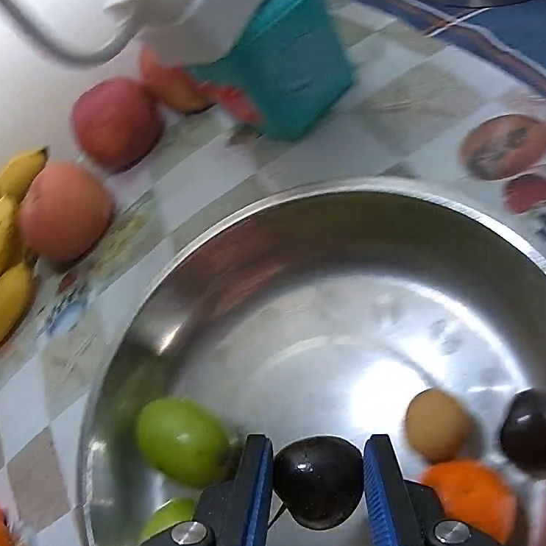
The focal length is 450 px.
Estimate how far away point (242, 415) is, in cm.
20.7
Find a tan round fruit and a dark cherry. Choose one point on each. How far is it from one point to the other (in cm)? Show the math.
Tan round fruit: pixel (435, 416), depth: about 15.1 cm
Dark cherry: pixel (537, 435), depth: about 13.6 cm
Gap across the image: about 3.4 cm
Depth gap = 15.1 - 13.6 = 1.5 cm
Total distance = sqrt(gap across the image^2 + depth gap^2) = sqrt(3.4^2 + 1.5^2) = 3.7 cm
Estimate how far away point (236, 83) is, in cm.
22.0
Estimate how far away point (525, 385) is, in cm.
15.8
